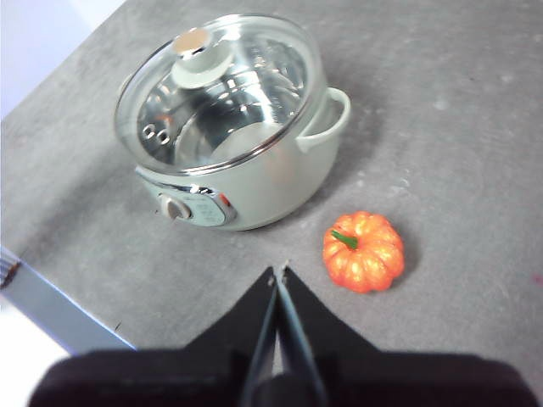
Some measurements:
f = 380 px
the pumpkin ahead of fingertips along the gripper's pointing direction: 0.209 meters
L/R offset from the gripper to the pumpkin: 0.081 meters to the right
